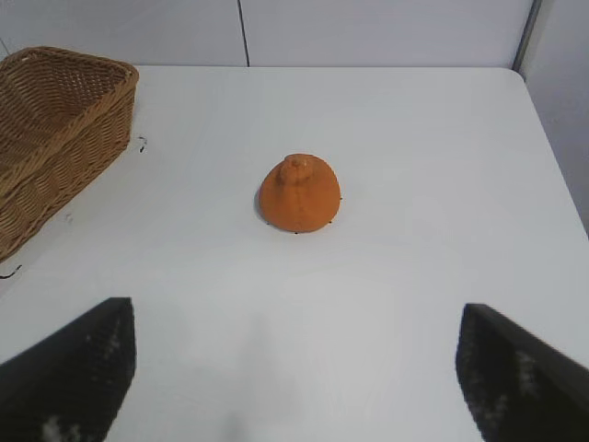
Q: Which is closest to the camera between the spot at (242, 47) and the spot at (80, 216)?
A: Should be the spot at (80, 216).
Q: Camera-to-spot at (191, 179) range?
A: It's 52.6cm away.
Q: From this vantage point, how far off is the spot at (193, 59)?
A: About 69.1cm.
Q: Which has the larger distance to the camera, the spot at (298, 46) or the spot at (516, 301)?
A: The farther one is the spot at (298, 46).
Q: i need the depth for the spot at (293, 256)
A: I'd say 44.6cm.
